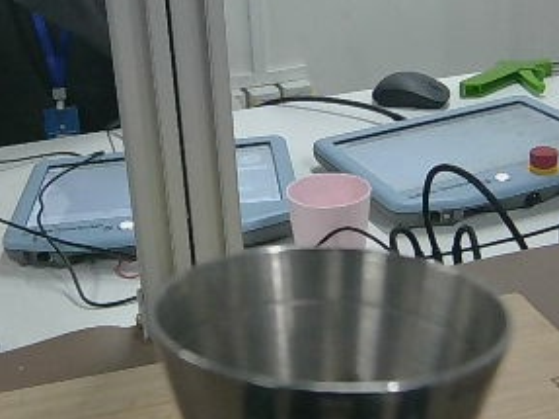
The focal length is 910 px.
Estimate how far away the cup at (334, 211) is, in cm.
78.2
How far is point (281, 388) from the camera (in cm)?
10.1
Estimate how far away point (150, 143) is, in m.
0.510
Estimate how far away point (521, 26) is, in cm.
270.0
